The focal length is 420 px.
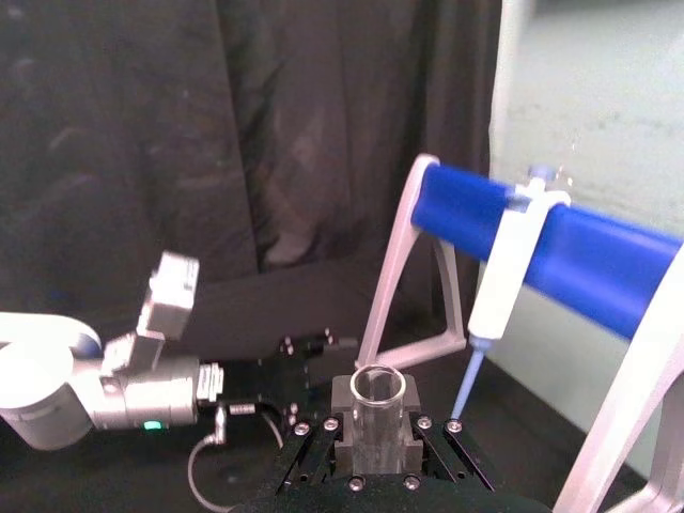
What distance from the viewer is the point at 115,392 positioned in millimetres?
328

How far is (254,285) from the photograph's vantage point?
2.489 feet

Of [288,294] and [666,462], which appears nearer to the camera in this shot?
[666,462]

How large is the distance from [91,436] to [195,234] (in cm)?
36.3

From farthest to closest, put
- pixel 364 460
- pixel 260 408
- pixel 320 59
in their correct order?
pixel 320 59 → pixel 260 408 → pixel 364 460

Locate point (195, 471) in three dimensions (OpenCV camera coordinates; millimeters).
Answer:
(-144, 212, 413)

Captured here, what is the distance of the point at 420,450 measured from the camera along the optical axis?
0.138 m

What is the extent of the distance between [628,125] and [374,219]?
438 mm

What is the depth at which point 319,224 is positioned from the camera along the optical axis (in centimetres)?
81.1

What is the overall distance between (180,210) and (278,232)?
0.179 metres

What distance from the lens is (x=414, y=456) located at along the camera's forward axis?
0.456ft

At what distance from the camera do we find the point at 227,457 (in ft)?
1.404

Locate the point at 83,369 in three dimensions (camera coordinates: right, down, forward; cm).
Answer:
(-20.2, 8.8, 32.7)

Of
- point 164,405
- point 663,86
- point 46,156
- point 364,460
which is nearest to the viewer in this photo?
point 364,460

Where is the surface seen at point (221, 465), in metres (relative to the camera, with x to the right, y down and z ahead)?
(-0.119, 0.209, 0.419)

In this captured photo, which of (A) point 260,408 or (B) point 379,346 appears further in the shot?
(B) point 379,346

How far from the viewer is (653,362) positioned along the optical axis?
9.62 inches

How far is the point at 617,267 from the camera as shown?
27.5 centimetres

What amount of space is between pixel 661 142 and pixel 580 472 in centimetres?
51.2

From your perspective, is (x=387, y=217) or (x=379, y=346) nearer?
(x=379, y=346)

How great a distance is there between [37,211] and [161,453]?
0.433 m

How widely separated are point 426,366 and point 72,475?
0.413m

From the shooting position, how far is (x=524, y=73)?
747mm
